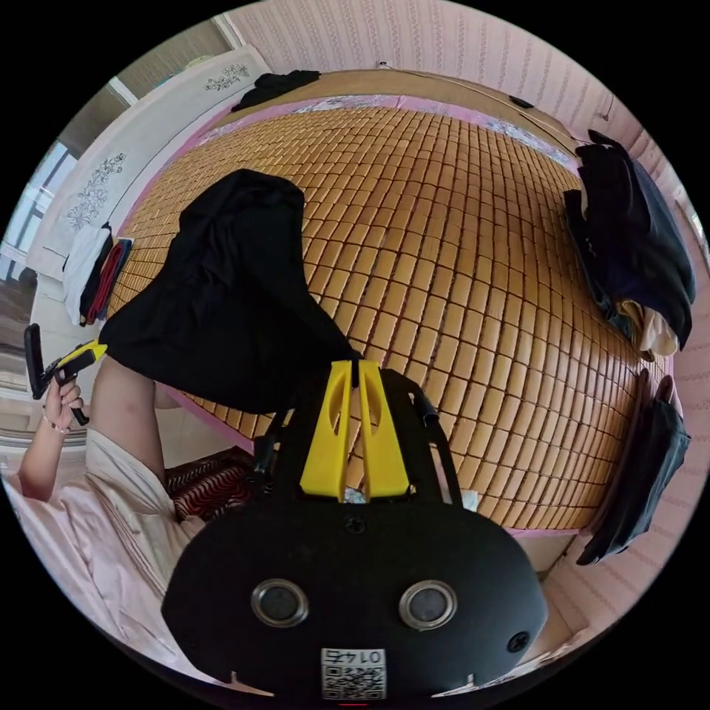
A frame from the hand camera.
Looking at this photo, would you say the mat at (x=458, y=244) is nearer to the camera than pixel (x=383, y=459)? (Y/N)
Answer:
N
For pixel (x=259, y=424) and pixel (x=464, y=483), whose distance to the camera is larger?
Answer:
Pixel (x=259, y=424)
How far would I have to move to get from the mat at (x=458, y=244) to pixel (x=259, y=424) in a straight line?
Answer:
32.3 cm
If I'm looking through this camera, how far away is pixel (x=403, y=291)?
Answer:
21.3 cm
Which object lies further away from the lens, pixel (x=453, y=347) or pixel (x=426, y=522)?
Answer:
Pixel (x=453, y=347)
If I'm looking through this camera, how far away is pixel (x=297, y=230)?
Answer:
24.6 cm
